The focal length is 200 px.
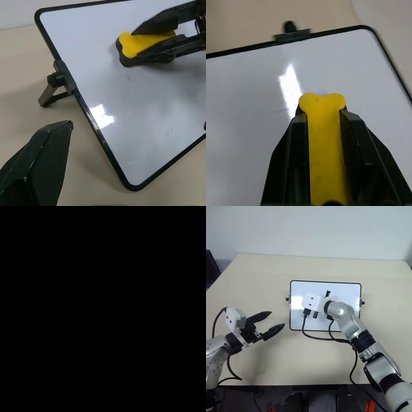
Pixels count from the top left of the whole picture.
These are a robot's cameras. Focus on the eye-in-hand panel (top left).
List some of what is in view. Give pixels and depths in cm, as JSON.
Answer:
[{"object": "drawings", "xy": [128, 79], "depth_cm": 21.4}]

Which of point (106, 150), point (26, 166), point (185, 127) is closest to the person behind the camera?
point (26, 166)

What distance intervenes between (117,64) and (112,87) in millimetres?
29

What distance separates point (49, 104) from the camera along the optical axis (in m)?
0.28

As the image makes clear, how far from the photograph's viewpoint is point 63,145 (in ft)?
0.30

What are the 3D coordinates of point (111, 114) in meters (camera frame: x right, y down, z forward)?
(0.009, 0.011, 0.194)

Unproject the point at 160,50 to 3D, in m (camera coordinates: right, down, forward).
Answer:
(0.055, -0.051, 0.190)

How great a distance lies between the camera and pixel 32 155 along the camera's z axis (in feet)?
0.22

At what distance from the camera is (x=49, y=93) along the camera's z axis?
22.8 cm

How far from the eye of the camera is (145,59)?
207 mm

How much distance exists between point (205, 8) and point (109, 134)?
0.489ft

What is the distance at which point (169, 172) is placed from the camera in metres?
0.19

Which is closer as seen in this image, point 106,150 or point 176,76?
point 106,150

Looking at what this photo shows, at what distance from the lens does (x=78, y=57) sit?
20.5 cm

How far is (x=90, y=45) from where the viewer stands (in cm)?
21.4

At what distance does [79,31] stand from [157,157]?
0.15 meters

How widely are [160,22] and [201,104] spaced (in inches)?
4.38

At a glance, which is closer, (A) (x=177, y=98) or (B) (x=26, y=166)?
(B) (x=26, y=166)
